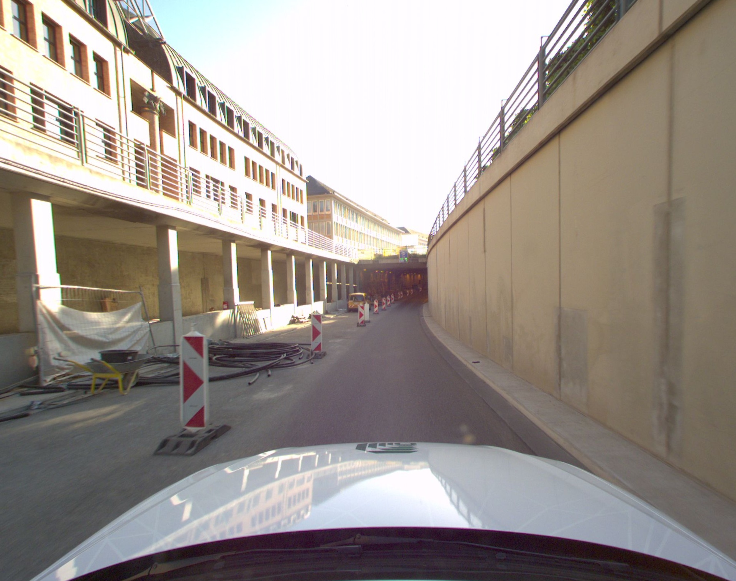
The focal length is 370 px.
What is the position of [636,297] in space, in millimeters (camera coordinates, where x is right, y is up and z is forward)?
(2574, -67, 3462)

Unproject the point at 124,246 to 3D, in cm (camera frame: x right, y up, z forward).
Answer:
(-1024, 181, 1613)

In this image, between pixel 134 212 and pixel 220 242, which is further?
pixel 220 242

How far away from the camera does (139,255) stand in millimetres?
16995

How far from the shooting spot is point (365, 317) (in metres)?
24.1

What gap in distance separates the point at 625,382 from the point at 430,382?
146 inches

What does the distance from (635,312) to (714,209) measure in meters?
1.19

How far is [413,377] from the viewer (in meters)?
7.37

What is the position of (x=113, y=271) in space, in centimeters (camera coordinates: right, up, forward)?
(-1024, 71, 1543)

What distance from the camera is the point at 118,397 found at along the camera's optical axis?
20.2 ft

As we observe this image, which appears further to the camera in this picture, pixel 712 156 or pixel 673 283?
pixel 673 283

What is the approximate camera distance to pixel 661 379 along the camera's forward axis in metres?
3.15

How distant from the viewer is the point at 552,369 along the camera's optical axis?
17.5ft

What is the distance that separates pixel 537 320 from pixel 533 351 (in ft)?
1.86

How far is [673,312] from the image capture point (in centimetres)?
300

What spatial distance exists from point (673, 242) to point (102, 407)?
24.1 feet

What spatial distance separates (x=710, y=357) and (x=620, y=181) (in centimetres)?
189

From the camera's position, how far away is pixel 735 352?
2.44 metres

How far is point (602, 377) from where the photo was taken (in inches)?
159

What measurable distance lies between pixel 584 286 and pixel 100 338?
9386mm

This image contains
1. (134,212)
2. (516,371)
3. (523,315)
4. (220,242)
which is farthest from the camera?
(220,242)

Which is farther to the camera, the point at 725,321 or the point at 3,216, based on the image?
the point at 3,216

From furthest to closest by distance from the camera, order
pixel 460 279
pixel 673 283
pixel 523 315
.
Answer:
pixel 460 279 > pixel 523 315 > pixel 673 283
